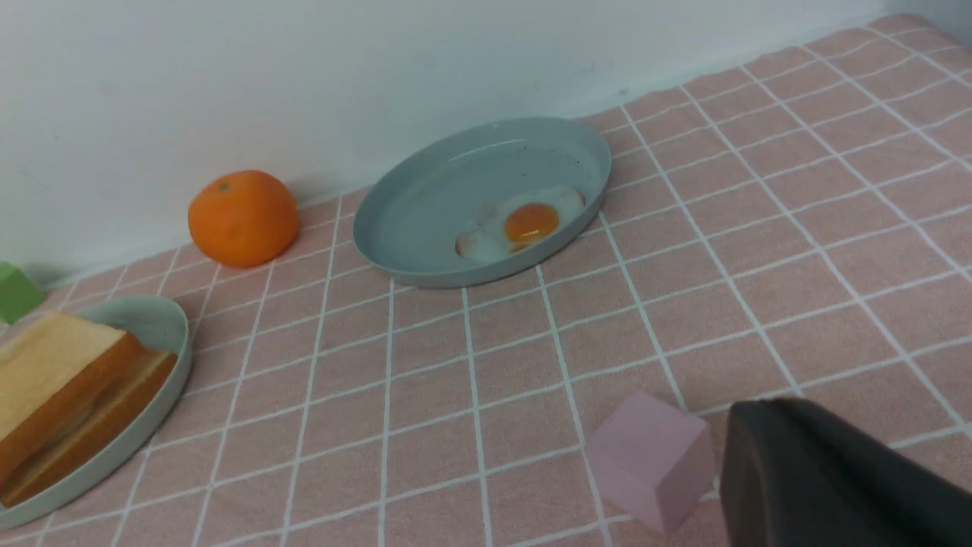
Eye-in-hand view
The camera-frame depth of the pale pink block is 25.5 cm.
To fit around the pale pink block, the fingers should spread 5.0 cm.
